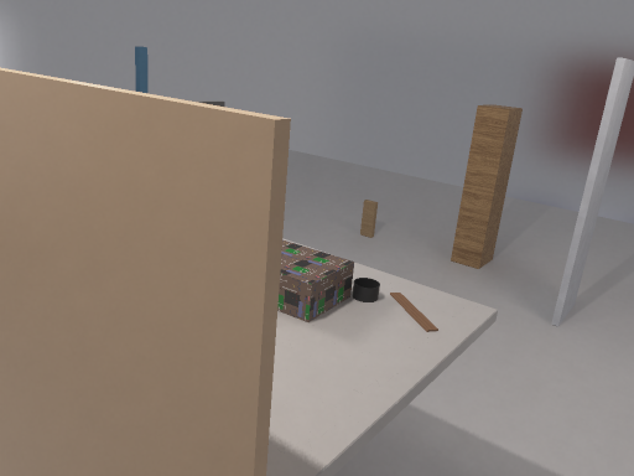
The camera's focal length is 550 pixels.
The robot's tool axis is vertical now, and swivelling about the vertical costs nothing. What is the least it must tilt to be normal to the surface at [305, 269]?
0°
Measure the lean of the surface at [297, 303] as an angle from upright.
0°
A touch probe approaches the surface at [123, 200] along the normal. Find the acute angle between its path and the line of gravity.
90°
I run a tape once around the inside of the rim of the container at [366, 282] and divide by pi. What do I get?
55 mm
